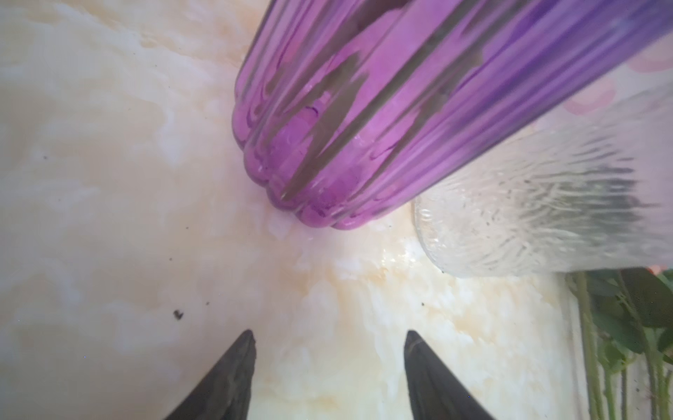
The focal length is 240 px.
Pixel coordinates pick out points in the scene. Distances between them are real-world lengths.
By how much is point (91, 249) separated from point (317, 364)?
0.374ft

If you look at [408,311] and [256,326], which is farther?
[408,311]

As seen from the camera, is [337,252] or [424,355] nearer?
[424,355]

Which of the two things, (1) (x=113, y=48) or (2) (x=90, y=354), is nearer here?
(2) (x=90, y=354)

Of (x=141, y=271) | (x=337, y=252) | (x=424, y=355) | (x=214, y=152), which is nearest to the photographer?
(x=424, y=355)

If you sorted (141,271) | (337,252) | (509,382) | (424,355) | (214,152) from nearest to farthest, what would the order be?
(424,355), (141,271), (214,152), (337,252), (509,382)

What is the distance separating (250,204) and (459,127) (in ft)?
0.336

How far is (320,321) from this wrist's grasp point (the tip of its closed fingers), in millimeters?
39

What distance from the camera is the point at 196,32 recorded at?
13.7 cm

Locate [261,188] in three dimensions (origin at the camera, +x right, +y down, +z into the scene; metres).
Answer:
(-0.038, -0.011, 0.133)

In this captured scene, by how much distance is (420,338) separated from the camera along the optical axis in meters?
0.085

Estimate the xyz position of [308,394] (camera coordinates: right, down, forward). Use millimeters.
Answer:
(-10, 89, 121)

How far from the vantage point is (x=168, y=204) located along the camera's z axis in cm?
11.1

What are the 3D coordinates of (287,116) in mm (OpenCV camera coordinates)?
(-15, -34, 90)

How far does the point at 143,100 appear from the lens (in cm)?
11.6

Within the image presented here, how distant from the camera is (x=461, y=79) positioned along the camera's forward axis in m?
0.064

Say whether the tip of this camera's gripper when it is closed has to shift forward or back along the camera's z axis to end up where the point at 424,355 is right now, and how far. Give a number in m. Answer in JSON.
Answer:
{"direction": "back", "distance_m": 0.017}

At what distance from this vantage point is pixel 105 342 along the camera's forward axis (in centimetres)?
9.1

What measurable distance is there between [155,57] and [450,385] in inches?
7.19

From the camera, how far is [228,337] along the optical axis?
0.362 ft

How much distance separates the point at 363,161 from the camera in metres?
0.092

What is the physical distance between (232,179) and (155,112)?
4.7 cm

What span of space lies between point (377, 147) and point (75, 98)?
5.25 inches

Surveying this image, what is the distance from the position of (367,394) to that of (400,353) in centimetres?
3.1

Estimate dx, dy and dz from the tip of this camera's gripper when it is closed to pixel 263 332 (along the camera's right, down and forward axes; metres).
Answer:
(-0.031, 0.006, 0.023)

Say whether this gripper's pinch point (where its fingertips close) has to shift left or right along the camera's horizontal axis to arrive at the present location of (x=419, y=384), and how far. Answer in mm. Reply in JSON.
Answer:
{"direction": "right", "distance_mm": 32}

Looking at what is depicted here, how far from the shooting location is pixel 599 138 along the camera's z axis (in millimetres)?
103
